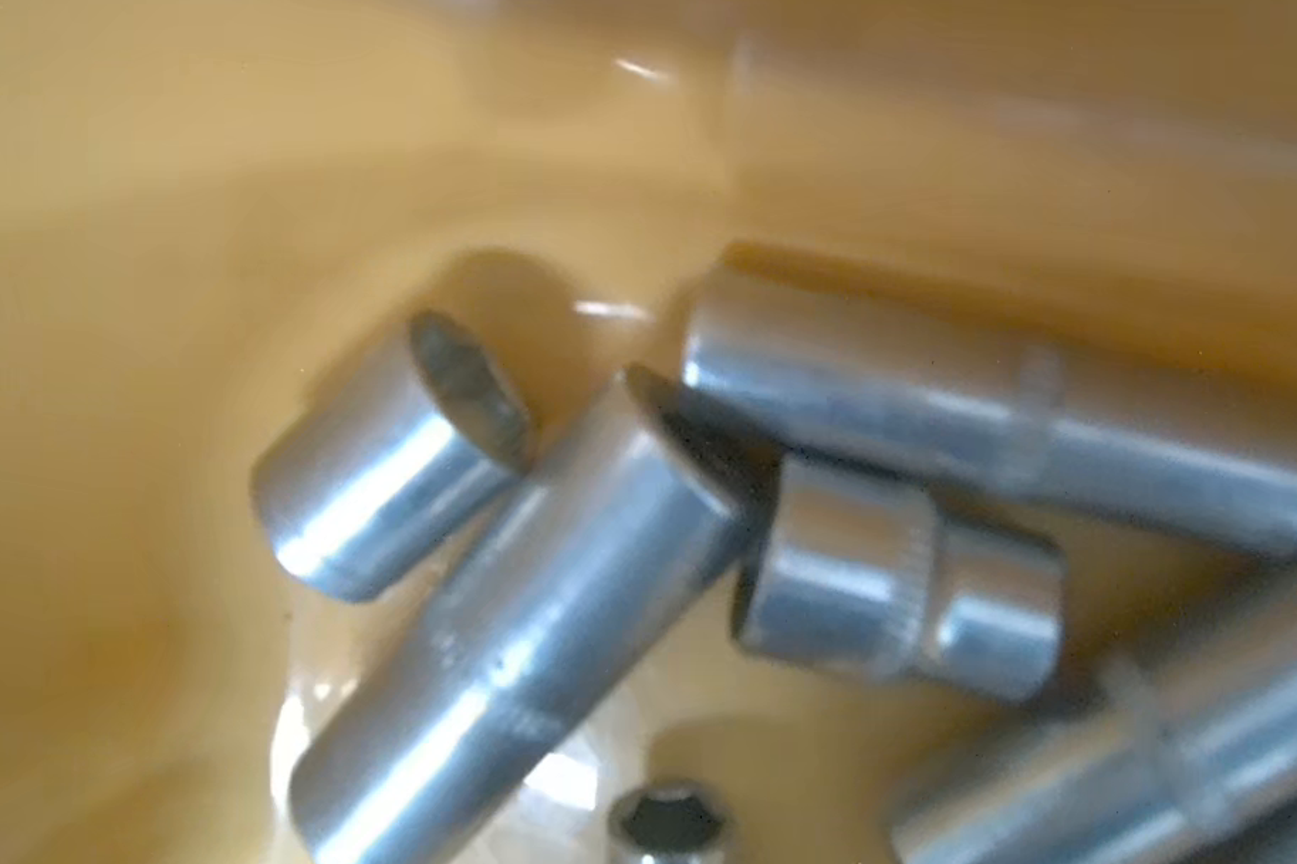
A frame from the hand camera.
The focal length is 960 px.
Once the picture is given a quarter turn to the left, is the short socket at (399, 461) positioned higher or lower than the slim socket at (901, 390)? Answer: Lower
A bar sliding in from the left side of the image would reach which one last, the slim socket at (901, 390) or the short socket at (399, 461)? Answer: The slim socket
